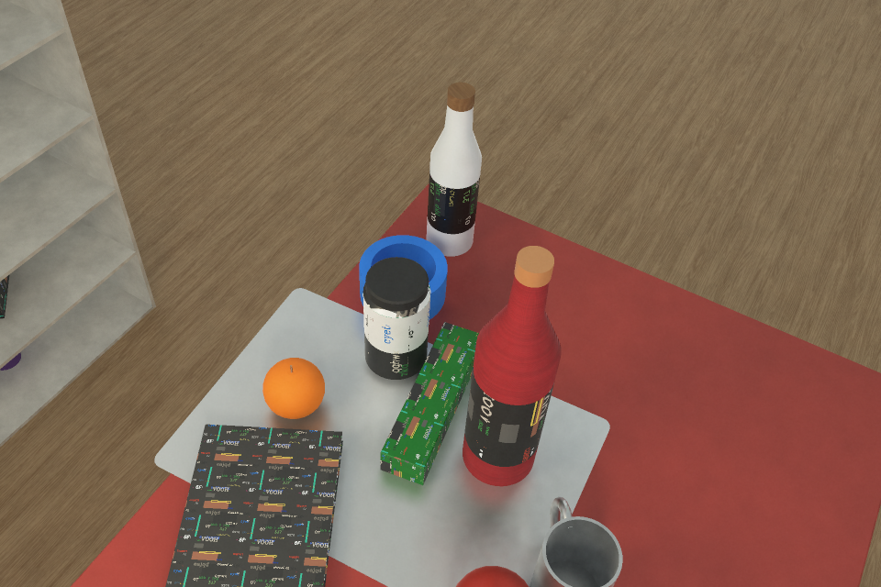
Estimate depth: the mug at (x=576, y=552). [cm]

82.6 centimetres.

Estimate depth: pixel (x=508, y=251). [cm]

111.5 centimetres.

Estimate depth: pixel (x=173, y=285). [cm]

221.6 centimetres.

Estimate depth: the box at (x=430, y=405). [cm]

91.5 centimetres.

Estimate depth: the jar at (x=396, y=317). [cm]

88.7 centimetres.

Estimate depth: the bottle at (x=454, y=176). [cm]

100.3 centimetres.

